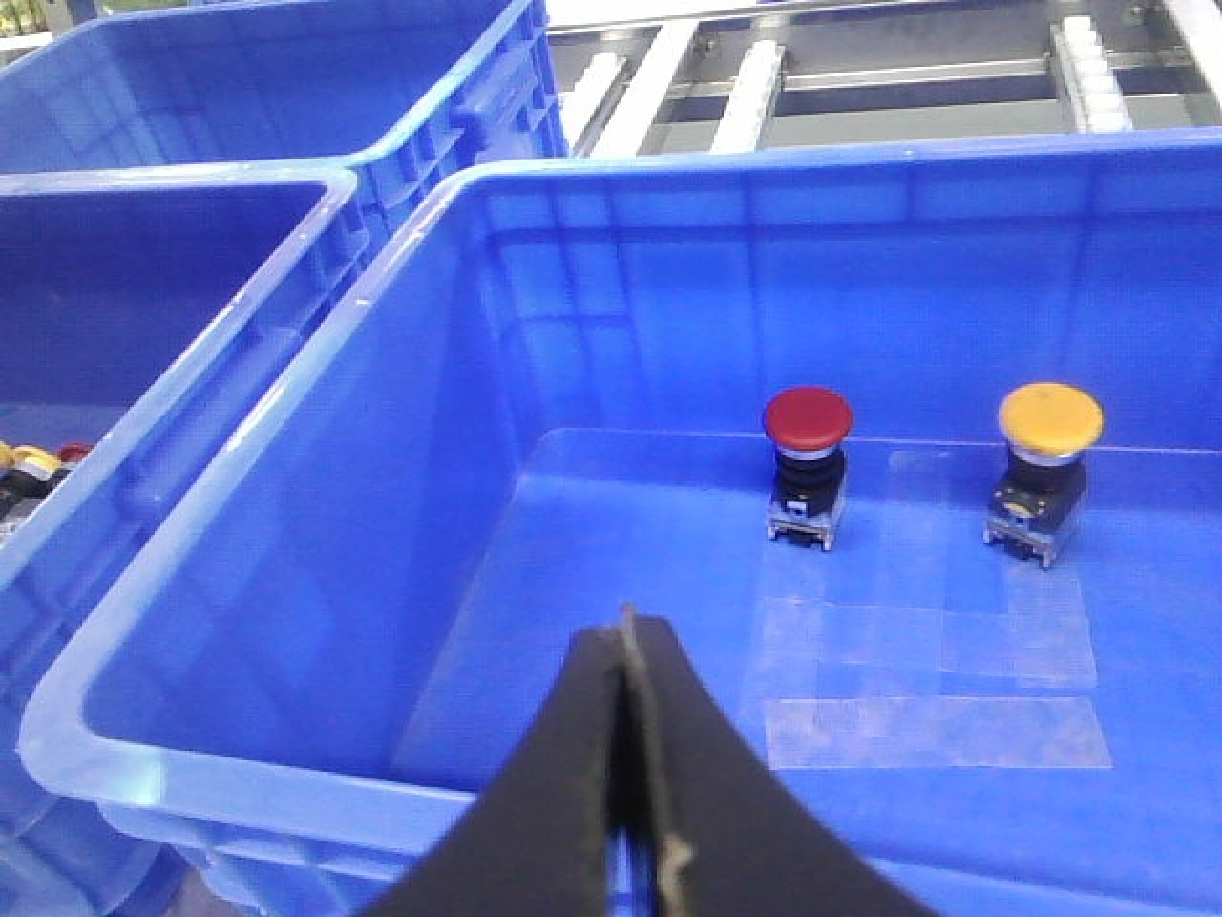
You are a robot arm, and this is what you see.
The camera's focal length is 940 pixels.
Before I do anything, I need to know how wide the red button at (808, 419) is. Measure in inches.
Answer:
Around 1.5 inches.
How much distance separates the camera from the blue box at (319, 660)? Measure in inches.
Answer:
Around 13.4 inches.
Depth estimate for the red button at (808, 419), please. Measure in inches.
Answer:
Around 16.1 inches.
